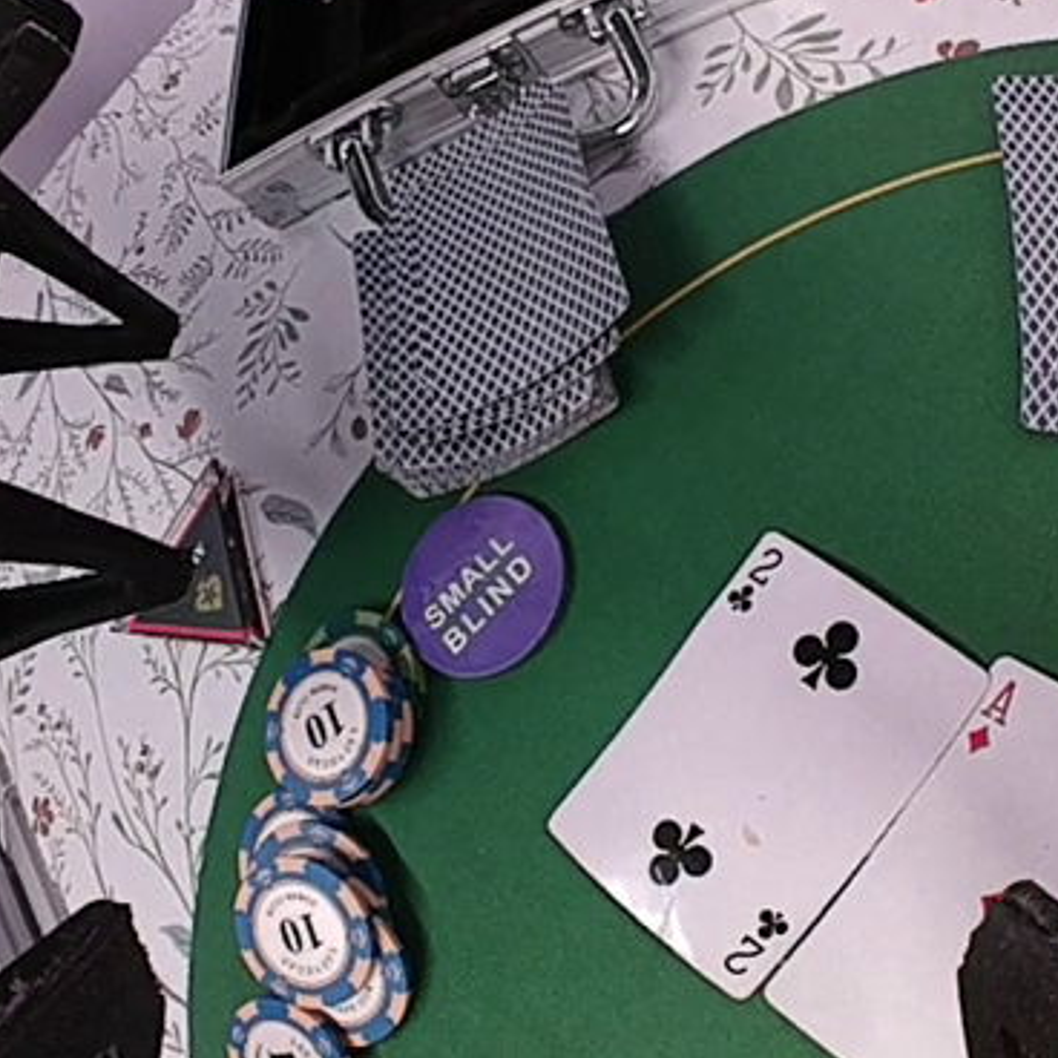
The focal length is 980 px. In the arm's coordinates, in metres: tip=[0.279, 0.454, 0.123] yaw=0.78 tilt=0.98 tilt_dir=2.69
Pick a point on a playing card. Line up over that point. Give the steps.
Playing card: at (1050, 794)
Spot straight below the gripper: (801, 919)
Gap right in the image ≈ 0.053 m
Gap up in the image ≈ 0.018 m
Image right, in the arm's axes = (cos(yaw), sin(yaw)) = (cos(0.78), sin(0.78)) = (0.711, 0.703)
Image up, in the arm's axes = (-sin(yaw), cos(yaw)) = (-0.703, 0.711)
Move = gap right × image right + gap up × image up = 0.053 × (0.711, 0.703) + 0.018 × (-0.703, 0.711) = (0.025, 0.050) m
Goal = tip + move = (0.279, 0.454) + (0.025, 0.050) = (0.304, 0.504) m
Length of the move = √(0.025² + 0.050²) = 0.056 m
Already lined up (within 0.02 m)? 0.056 ≥ 0.02, so no
